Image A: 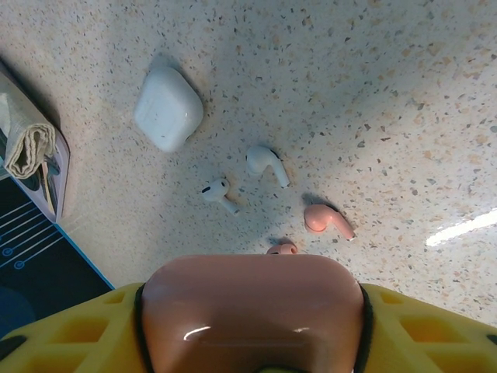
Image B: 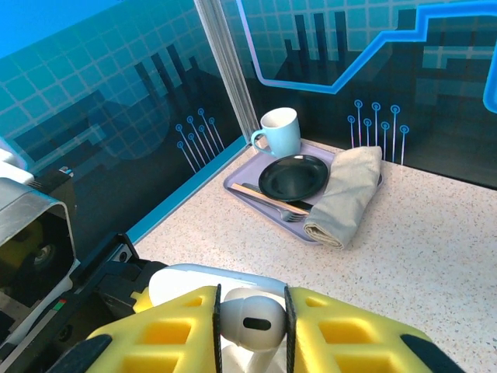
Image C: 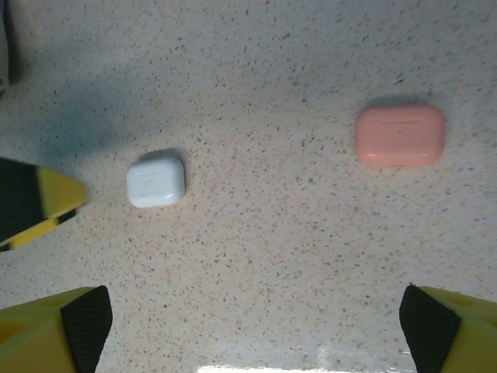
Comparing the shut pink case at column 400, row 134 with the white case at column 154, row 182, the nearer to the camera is the shut pink case.
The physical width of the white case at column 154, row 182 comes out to 5.6 cm.
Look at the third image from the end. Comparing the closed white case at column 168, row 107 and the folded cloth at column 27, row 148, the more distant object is the folded cloth.
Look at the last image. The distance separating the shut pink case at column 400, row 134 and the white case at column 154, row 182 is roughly 20.5 cm.
